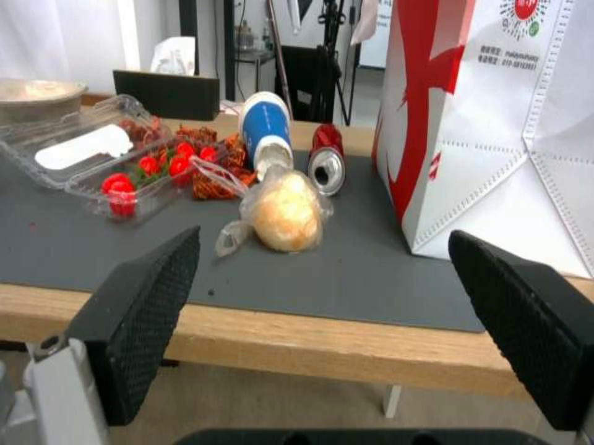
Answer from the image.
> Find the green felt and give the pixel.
I don't see the green felt anywhere in the frame.
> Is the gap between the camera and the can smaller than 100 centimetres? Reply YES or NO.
YES
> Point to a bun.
286,212
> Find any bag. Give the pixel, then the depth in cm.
495,117, 27.8 centimetres
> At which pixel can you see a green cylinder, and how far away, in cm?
I'd need a view that shows the green cylinder, and this one doesn't.
